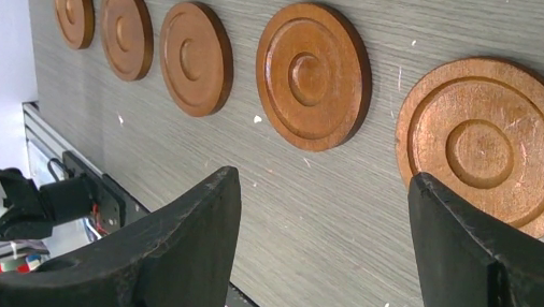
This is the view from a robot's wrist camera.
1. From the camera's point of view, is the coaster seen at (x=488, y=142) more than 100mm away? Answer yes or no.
Yes
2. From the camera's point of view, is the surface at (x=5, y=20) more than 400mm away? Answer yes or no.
Yes
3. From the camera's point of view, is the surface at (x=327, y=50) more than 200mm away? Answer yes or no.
Yes
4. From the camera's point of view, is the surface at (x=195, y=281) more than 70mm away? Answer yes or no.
Yes
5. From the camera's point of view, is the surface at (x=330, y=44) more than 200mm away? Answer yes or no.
Yes
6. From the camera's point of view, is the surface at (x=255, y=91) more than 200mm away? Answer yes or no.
Yes
